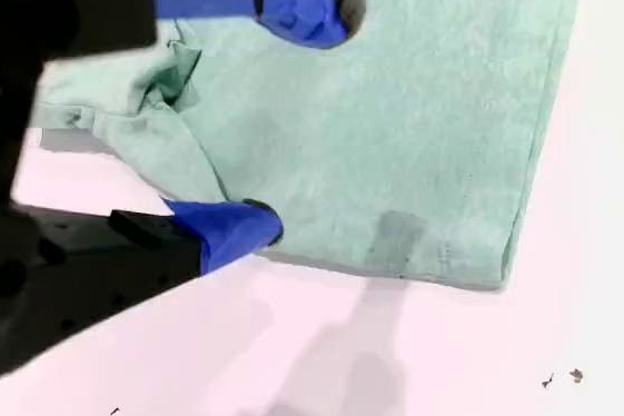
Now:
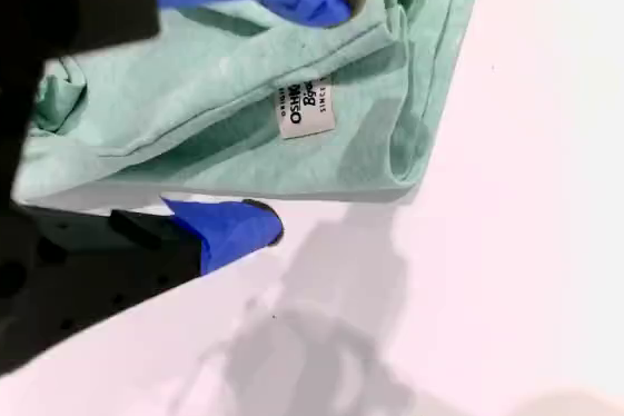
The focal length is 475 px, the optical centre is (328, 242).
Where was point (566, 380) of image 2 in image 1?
out of view
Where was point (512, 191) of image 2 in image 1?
out of view
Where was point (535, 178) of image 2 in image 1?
out of view
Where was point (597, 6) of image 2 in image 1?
out of view
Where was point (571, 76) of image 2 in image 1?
out of view
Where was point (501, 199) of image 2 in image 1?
out of view
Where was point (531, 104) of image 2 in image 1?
out of view
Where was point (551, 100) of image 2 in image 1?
out of view
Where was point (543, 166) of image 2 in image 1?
out of view
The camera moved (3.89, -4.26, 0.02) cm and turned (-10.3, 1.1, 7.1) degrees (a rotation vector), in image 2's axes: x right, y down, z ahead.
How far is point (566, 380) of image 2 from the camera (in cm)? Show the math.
In image 1: out of view, so can't triangulate
Depth by eye ≈ 10.7 cm
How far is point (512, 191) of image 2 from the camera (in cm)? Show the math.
In image 1: out of view, so can't triangulate
Depth by eye ≈ 11.8 cm
